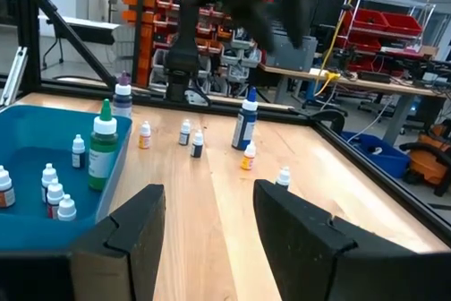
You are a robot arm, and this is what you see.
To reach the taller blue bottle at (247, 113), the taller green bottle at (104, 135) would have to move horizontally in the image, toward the right.
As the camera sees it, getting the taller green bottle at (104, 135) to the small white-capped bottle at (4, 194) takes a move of 101 millimetres to the left, 65 millimetres down and 30 millimetres back.
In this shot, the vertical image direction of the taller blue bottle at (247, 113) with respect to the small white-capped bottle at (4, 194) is up.
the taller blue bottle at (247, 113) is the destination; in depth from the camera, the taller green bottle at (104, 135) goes farther
